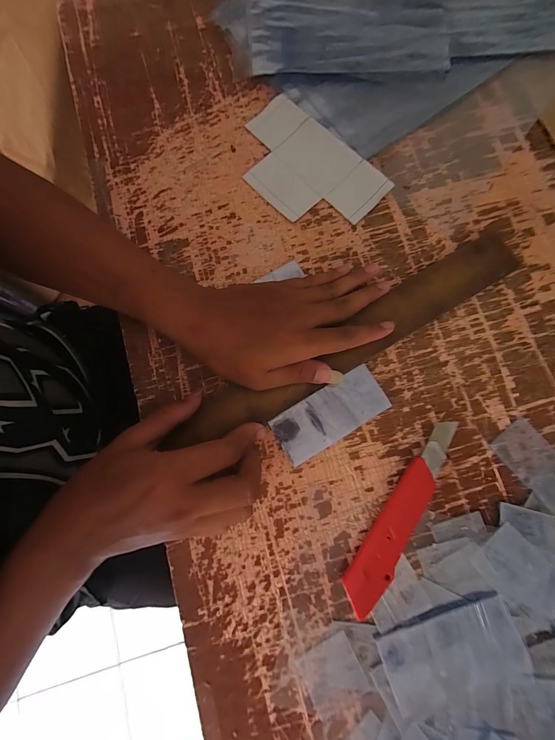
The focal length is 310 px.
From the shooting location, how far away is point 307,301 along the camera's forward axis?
271 mm

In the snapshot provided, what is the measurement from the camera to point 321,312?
27.2 centimetres

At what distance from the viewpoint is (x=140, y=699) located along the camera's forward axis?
1028 mm

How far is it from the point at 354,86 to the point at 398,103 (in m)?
0.053

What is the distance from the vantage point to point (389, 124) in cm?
34.4

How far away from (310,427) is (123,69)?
466 mm

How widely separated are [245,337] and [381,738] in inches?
12.74

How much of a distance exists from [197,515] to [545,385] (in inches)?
13.27

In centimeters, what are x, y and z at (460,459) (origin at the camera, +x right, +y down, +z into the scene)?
(16.6, 8.1, 27.9)

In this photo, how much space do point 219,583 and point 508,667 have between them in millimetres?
237

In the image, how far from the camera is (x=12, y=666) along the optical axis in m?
0.242

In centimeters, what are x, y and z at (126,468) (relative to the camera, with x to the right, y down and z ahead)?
(-10.5, 6.8, 21.3)

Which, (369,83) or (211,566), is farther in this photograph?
(369,83)

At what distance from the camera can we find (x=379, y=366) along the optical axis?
0.966 ft

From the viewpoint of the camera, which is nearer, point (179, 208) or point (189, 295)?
point (189, 295)

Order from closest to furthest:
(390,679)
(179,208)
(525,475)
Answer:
(390,679), (525,475), (179,208)

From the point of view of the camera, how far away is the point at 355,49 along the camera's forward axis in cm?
34.7

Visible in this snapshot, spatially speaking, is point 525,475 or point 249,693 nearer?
point 249,693

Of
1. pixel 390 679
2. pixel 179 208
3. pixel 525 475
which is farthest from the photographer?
pixel 179 208

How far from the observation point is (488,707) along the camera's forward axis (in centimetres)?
23.7

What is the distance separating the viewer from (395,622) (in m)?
0.249

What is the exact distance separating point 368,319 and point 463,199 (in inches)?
7.25

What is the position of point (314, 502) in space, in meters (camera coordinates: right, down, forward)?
(0.033, 0.116, 0.269)
